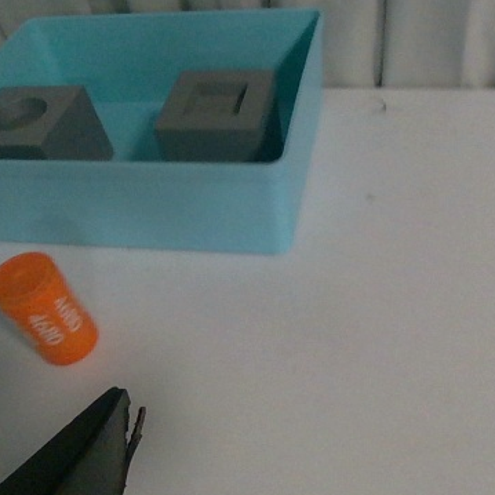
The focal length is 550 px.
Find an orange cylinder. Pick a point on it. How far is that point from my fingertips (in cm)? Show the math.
Where the fingertips would meet: at (328, 391), depth ≈ 10.0 cm
Orange cylinder: at (28, 288), depth ≈ 35.2 cm
Forward = object depth − fingertip depth = 35.2 − 10.0 = 25.2 cm
Right of the fingertips ≈ -17.3 cm
Down from the fingertips ≈ -0.9 cm
Distance = √(forward² + right² + down²) = √(25.2² + (-17.3)² + (-0.9)²) = 30.6 cm
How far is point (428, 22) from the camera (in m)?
0.525
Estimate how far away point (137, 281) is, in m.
0.454
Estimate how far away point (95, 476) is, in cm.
8.5
